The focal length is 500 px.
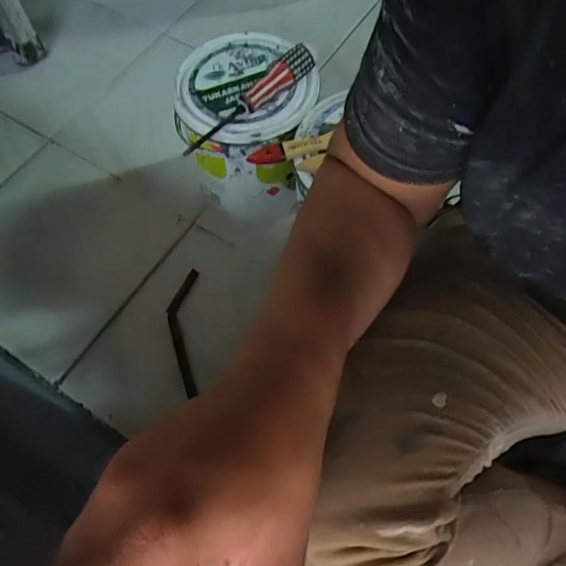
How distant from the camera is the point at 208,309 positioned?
700 millimetres

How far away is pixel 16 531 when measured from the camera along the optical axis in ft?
0.926

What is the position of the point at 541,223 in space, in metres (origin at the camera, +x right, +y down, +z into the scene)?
(0.160, -0.037, 0.310)

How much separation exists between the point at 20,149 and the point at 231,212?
1.486 feet

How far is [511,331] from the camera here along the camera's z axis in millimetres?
414

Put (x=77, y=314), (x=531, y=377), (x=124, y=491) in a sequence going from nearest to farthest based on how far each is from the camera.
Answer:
(x=124, y=491) < (x=531, y=377) < (x=77, y=314)

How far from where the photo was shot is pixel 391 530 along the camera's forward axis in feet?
0.866

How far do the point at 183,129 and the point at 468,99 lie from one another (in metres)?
0.446

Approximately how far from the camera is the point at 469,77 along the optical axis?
0.244 metres

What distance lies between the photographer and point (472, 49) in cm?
23.2

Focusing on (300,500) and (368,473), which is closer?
(300,500)

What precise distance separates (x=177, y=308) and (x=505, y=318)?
437 mm

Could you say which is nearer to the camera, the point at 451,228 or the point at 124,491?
the point at 124,491

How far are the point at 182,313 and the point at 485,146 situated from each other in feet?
1.647

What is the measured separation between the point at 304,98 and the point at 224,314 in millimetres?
302

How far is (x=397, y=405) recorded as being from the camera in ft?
1.009

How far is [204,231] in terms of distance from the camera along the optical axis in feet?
2.491

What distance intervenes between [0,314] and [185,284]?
26.2 cm

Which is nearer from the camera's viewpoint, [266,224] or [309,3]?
[266,224]

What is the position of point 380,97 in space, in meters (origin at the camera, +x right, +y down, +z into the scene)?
(0.060, -0.113, 0.305)

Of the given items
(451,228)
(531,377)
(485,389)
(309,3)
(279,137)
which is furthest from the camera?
(309,3)

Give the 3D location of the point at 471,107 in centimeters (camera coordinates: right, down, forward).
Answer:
(9.9, -9.2, 26.2)

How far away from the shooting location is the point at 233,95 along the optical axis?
2.024 feet
